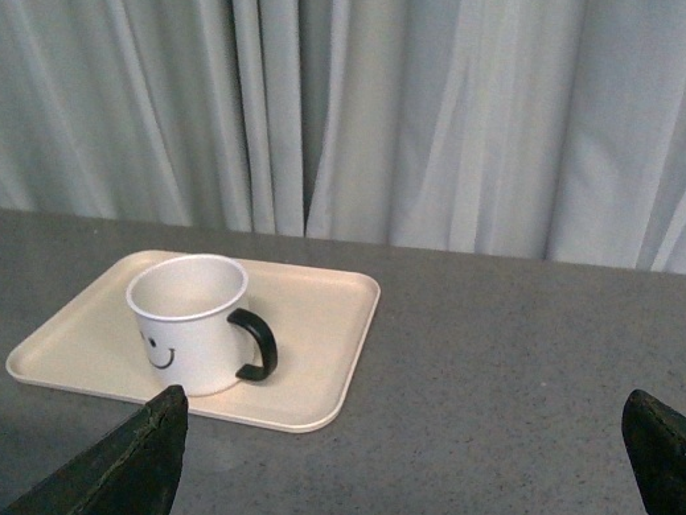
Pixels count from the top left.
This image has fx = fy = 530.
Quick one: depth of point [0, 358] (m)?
Seen from the camera, point [0, 358] lies at a depth of 0.491 m.
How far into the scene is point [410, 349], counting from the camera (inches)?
Seen from the camera, point [410, 349] lies at a depth of 19.1 in.
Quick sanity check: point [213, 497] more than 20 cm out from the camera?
yes
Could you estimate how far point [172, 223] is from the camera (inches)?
In this image, the depth of point [172, 223] is roughly 29.2 in.
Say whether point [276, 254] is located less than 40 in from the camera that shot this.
yes
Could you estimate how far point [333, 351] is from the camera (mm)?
The distance between the lens and point [333, 351] is 485 mm.
